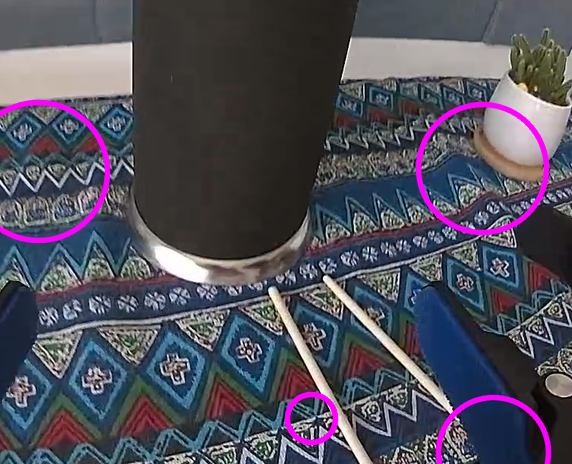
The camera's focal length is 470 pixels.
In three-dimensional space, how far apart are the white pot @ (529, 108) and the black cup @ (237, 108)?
Around 28.3 centimeters.
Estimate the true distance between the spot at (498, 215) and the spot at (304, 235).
Around 15.9 centimeters.
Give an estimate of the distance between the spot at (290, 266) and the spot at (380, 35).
Around 39.4 centimeters.
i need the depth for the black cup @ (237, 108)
Around 19.1 centimeters.
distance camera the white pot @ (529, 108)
Around 35.0 centimeters.
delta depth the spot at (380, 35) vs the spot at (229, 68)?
Around 36.7 centimeters.
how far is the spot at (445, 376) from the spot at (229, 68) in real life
Around 13.7 centimeters.
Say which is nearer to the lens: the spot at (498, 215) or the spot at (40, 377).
The spot at (40, 377).
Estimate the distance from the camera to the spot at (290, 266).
Around 27.3 centimeters.
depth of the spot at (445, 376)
Around 10.1 centimeters.
